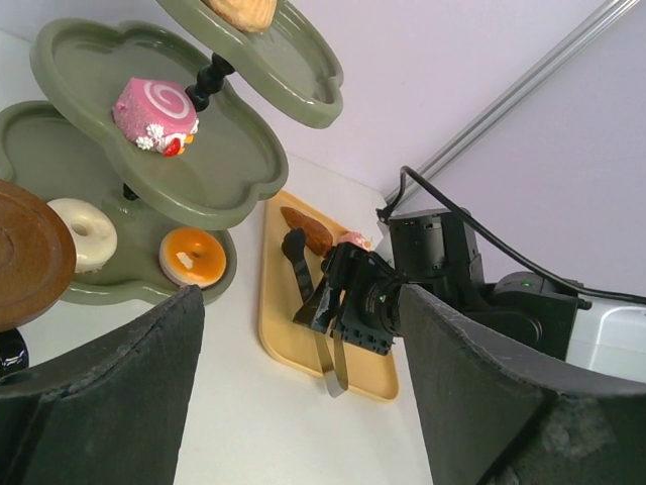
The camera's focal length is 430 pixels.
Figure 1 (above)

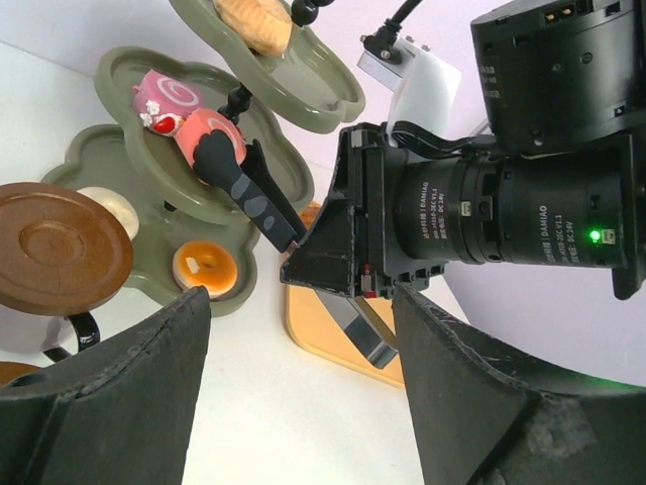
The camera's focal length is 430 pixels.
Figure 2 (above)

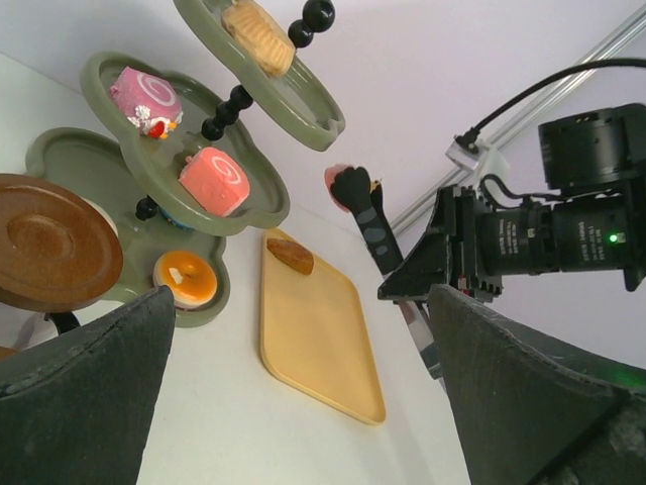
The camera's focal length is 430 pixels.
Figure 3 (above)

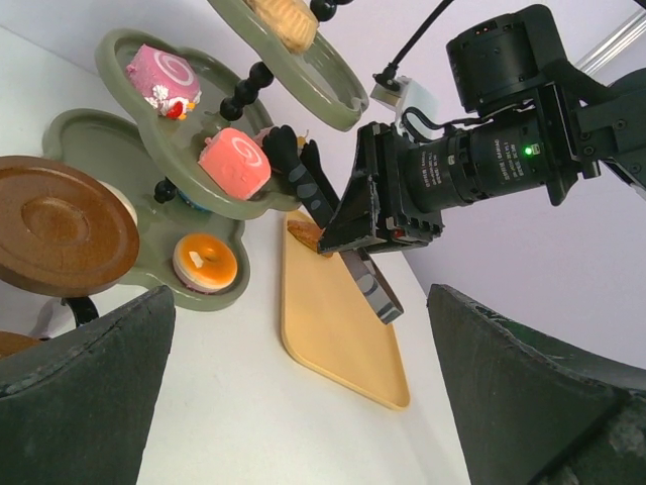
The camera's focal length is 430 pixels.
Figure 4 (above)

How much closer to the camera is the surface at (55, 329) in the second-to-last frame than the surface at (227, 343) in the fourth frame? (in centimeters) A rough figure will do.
16 cm
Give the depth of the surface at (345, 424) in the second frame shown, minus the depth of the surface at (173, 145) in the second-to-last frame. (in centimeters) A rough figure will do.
8 cm
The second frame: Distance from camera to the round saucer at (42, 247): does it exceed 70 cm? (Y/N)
N
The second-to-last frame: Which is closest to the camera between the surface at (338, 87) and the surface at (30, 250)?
The surface at (30, 250)
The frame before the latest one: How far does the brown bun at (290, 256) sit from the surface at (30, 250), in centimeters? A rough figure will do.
46 cm
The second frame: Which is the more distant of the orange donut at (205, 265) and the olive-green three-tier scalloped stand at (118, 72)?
The orange donut
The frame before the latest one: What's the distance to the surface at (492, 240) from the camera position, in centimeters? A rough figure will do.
37 cm
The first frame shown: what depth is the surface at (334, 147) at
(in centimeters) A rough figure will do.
85 cm
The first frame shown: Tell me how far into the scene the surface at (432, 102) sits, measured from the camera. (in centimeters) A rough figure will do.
84 cm
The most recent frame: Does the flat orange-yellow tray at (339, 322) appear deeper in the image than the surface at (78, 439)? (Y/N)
Y
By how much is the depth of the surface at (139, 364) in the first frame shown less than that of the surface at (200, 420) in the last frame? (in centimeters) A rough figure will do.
27 cm
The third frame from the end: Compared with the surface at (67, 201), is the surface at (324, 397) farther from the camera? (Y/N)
Y
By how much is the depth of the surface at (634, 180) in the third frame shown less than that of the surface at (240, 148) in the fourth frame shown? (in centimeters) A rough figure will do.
6 cm
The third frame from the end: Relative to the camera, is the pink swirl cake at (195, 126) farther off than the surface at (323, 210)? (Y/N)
Y
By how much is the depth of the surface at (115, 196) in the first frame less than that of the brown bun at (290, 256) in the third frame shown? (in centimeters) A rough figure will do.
26 cm
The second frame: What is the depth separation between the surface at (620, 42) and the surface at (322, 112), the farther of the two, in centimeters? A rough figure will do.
19 cm
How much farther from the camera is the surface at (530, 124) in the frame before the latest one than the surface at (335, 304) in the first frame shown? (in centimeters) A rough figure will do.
49 cm
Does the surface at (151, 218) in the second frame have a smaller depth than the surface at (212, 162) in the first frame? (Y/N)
N
